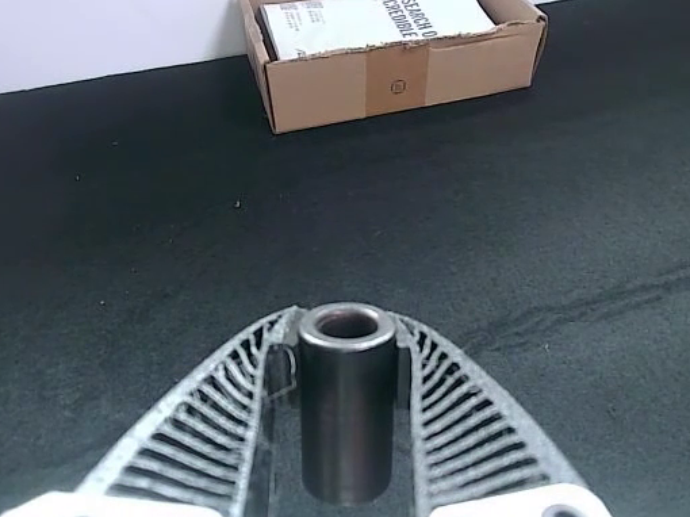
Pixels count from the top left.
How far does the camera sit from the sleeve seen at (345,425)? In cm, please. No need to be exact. 12 cm.
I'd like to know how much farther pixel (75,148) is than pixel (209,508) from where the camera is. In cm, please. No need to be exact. 30 cm.
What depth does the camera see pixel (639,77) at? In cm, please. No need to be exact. 42 cm.
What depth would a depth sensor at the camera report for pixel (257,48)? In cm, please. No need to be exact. 36 cm.
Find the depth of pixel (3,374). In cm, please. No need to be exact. 28 cm.
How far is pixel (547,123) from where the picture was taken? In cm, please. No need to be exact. 39 cm.
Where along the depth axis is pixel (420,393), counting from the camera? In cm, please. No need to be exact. 11 cm.
